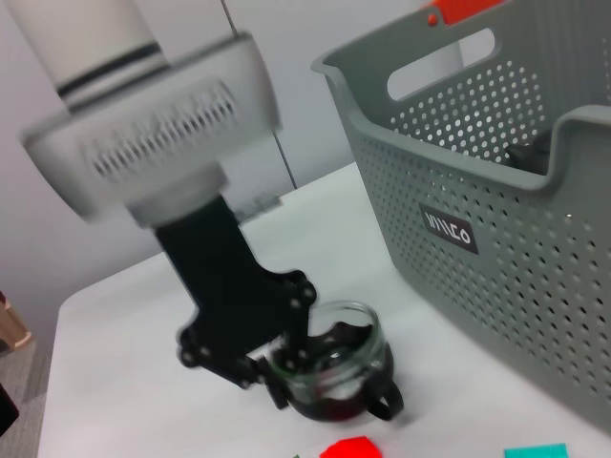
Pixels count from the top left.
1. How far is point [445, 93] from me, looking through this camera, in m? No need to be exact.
Maybe 0.51 metres.
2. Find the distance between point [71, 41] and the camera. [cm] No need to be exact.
Depth: 25 centimetres.
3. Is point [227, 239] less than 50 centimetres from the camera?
Yep
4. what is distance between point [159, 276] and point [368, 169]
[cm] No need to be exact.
approx 34 centimetres
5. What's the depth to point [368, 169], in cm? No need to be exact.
The depth is 44 centimetres.
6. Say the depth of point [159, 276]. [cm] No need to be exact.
Point [159, 276] sits about 68 centimetres away.
